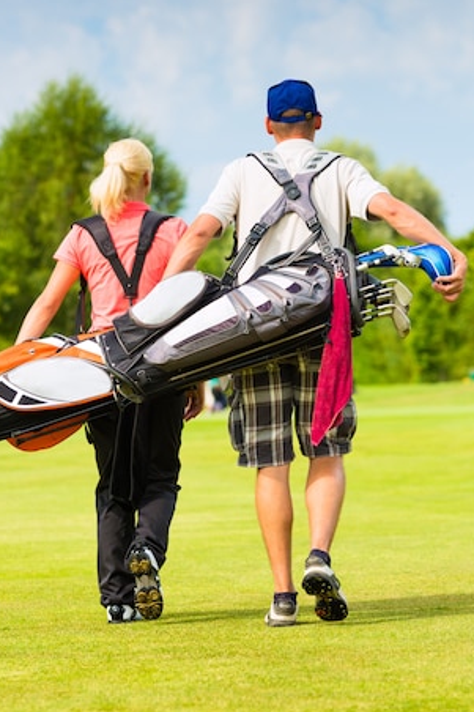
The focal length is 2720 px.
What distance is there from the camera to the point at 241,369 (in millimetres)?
10580

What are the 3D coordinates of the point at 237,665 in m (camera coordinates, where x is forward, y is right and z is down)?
(8.59, 0.00, 0.98)

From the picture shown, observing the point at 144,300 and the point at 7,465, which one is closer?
the point at 144,300

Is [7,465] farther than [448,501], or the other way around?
[7,465]

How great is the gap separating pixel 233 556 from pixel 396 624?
6367 mm

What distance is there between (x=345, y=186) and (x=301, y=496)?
18.8 metres

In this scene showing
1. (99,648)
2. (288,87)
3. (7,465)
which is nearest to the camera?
(99,648)

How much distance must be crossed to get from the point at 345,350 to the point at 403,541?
8481mm

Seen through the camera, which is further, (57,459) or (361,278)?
(57,459)

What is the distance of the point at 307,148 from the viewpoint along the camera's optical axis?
36.6ft

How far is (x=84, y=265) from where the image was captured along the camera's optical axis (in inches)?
468

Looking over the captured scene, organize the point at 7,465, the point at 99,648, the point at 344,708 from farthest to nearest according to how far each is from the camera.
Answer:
1. the point at 7,465
2. the point at 99,648
3. the point at 344,708

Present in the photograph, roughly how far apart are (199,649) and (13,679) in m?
1.17

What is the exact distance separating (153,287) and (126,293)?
191 mm

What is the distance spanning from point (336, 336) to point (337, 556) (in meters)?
6.36

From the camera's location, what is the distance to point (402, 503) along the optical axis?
27.3 m

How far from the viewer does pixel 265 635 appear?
9991 mm

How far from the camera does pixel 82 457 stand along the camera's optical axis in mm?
44691

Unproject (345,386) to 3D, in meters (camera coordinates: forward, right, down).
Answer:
(10.34, 0.41, 0.12)

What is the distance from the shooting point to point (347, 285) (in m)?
10.4

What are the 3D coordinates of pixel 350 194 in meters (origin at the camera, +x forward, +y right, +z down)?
(10.89, 0.45, -0.65)

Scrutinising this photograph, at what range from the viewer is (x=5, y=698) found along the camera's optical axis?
7.71 meters

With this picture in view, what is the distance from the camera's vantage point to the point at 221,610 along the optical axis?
11.9 meters
